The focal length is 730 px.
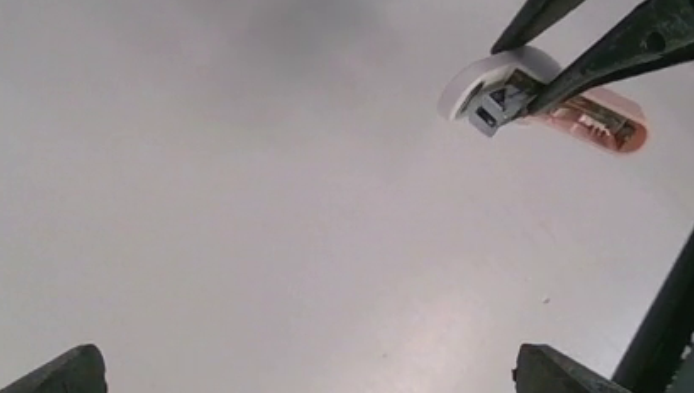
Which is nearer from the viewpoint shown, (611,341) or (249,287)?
(249,287)

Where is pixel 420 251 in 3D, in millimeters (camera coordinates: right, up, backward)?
(41, -32, -411)

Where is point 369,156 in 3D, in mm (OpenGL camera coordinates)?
(12, 21, -410)

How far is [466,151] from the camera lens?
1.448ft

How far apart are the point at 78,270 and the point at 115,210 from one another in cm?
3.3

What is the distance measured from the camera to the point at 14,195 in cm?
32.1

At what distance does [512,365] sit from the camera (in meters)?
0.424

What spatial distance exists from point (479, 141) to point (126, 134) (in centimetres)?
20.9

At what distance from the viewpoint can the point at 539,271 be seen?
1.469 ft

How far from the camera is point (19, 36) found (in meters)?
0.338

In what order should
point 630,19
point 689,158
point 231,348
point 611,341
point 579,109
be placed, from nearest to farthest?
point 630,19 < point 579,109 < point 231,348 < point 611,341 < point 689,158

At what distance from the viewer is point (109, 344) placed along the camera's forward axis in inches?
12.80

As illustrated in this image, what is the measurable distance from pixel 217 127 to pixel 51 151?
0.081 meters

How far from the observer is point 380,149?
414mm

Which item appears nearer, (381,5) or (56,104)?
(56,104)

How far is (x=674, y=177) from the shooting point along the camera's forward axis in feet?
1.712

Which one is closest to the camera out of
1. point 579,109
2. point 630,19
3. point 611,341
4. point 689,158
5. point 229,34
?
point 630,19

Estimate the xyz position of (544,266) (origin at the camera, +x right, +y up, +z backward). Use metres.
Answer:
(0.121, -0.044, -0.451)

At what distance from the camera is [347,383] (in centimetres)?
37.5

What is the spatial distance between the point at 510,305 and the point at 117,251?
0.751ft

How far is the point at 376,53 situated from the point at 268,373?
191 millimetres

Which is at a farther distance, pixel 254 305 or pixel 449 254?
pixel 449 254

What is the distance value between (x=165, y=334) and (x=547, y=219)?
0.248 m
